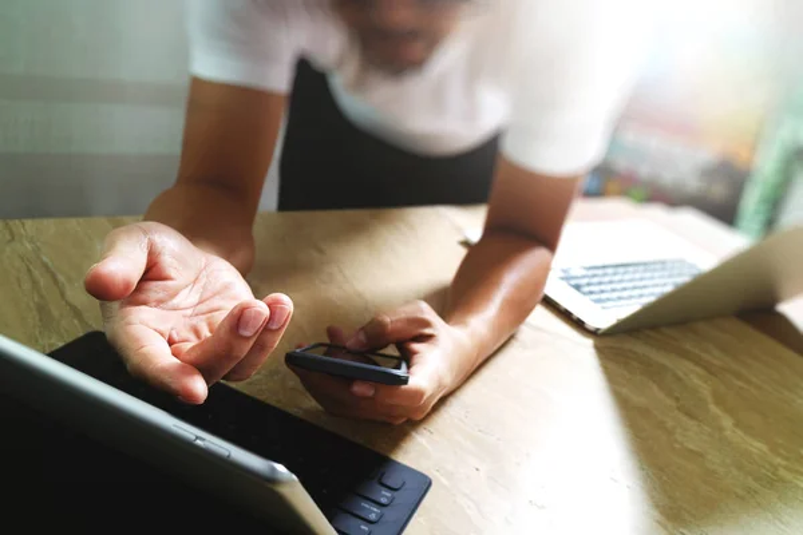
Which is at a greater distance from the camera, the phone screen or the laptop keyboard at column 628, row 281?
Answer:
The laptop keyboard.
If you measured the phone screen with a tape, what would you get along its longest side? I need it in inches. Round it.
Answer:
4 in.
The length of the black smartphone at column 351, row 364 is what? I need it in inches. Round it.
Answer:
4 in.
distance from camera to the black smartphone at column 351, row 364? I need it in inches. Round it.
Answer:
36 in.
